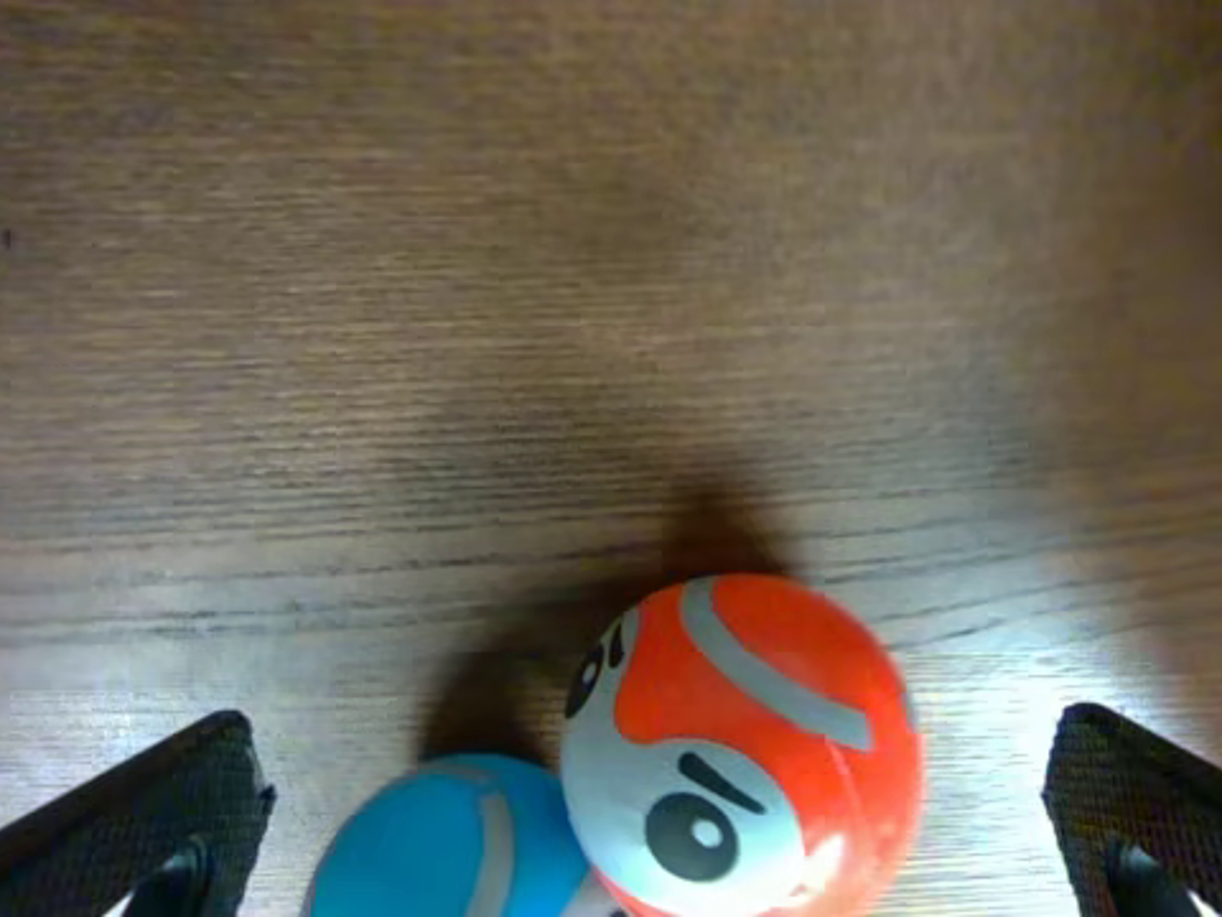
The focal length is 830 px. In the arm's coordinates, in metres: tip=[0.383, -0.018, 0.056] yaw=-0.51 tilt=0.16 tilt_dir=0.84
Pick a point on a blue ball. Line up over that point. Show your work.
Blue ball: pixel (454, 849)
Where the gripper would land: (651, 617)
Error right in the picture ~ -0.031 m
Error up in the picture ~ -0.038 m
Picture right, in the arm's axes = (cos(yaw), sin(yaw)) = (cos(-0.51), sin(-0.51)) = (0.873, -0.488)
Picture up, in the arm's axes = (-sin(yaw), cos(yaw)) = (0.488, 0.873)
Move = error right * picture right + error up * picture up = -0.031 * (0.873, -0.488) + (-0.038) * (0.488, 0.873) = (-0.046, -0.018) m
Target = tip + move = (0.383, -0.018) + (-0.046, -0.018) = (0.337, -0.036) m
Distance to move = sqrt((-0.046)**2 + (-0.018)**2) = 0.049 m
Lined up before moving (within 0.02 m)? 0.049 >= 0.02, so no
